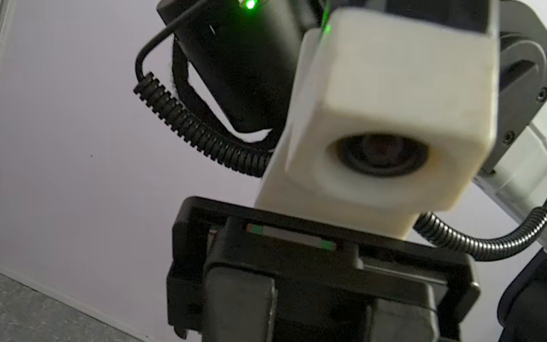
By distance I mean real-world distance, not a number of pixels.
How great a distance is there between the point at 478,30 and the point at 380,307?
0.258 feet

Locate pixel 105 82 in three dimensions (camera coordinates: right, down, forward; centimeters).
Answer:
(-24.2, -11.4, 66.7)

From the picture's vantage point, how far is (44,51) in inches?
25.83

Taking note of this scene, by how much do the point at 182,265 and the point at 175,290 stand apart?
1.0 cm

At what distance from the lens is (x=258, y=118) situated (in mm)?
197

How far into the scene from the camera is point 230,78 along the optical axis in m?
0.19

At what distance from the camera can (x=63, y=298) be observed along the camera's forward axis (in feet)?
2.14

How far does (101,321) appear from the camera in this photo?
64.8 centimetres

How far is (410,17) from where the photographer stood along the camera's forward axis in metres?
0.08

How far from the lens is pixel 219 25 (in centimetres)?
17.8

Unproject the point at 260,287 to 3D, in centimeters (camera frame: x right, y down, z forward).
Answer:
(-0.4, 3.2, 13.1)

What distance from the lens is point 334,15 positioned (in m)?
0.08

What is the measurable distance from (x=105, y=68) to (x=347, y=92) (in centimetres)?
64.7

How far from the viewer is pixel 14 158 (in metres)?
0.68

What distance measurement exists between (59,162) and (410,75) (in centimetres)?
69.7

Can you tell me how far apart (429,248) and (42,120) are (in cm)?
65.5

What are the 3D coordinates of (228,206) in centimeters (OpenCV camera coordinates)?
(-1.5, 1.2, 15.3)
